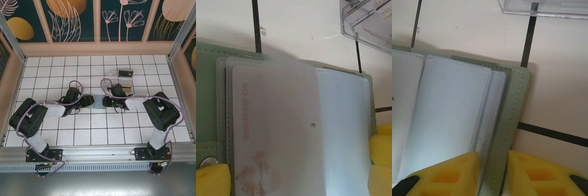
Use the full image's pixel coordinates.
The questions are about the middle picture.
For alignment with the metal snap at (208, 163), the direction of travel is left.
